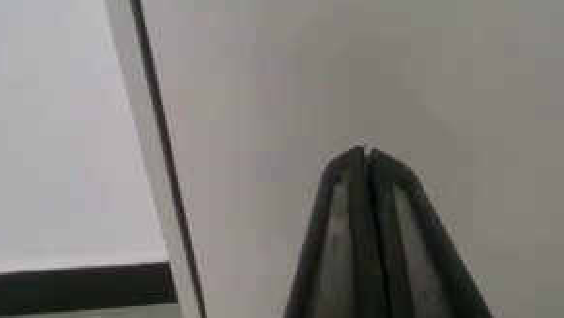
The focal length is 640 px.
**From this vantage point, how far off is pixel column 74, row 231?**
Maybe 26.4 in.

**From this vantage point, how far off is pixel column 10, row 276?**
Maybe 27.5 in.

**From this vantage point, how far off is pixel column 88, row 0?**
Maybe 20.1 in.

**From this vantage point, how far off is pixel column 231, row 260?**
Maybe 11.8 in.

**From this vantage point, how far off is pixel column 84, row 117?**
Maybe 22.8 in.

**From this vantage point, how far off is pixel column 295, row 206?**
Maybe 11.1 in.

